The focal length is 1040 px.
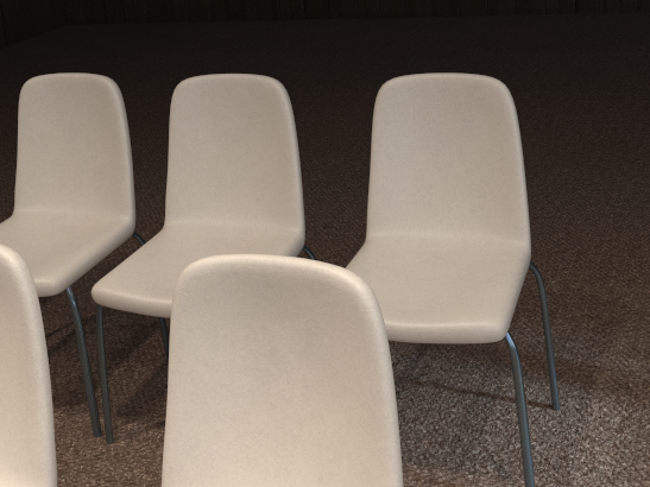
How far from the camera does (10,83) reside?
7113mm

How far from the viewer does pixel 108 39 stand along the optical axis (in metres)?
8.27

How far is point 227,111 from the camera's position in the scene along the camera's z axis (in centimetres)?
296

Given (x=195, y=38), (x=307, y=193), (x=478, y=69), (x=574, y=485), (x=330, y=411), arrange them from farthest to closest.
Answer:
(x=195, y=38), (x=478, y=69), (x=307, y=193), (x=574, y=485), (x=330, y=411)

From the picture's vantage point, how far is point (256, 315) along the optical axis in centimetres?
176

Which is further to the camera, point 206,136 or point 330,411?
point 206,136

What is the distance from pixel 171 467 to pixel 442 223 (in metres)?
1.19

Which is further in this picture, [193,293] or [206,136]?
[206,136]

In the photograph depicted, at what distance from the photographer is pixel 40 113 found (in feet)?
10.5

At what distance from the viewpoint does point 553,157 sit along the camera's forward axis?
470 cm

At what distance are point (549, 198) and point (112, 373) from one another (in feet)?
6.28

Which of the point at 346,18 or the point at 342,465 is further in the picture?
the point at 346,18

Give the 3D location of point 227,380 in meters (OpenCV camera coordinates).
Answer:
(-0.16, 0.22, 1.81)

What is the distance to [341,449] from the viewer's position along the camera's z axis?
1.75 meters

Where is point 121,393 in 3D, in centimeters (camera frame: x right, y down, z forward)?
(-60, 43, 317)

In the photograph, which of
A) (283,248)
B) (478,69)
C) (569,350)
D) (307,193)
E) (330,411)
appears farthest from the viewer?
(478,69)

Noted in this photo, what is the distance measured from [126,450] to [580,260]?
1695mm

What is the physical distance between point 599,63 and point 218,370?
15.9 ft

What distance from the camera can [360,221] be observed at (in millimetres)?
4216

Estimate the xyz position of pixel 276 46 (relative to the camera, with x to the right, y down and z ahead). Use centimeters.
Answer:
(-35, -140, 741)

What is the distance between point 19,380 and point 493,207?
131cm

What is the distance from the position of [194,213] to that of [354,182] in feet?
5.53

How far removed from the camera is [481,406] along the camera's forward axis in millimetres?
2944
